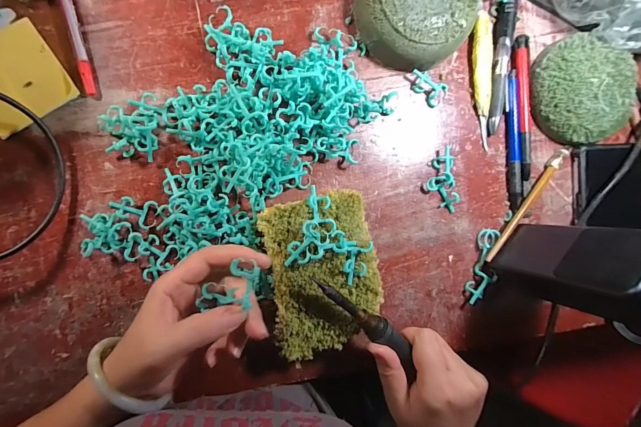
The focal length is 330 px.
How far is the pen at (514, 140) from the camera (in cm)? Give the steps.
Edge pixels: (512, 70), (515, 211)
Physical size across the view ≈ 14.2 cm
Apparent size = sqrt((515 - 512)^2 + (211 - 70)^2) = 141 px
Distance from the camera = focal length * physical size / apparent size = 330 * 14.2 / 141 = 33.2 cm
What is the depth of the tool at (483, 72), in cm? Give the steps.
Edge pixels: (488, 14), (482, 146)
Physical size across the view ≈ 13.1 cm
Apparent size = sqrt((488 - 482)^2 + (146 - 14)^2) = 132 px
Distance from the camera = focal length * physical size / apparent size = 330 * 13.1 / 132 = 32.8 cm
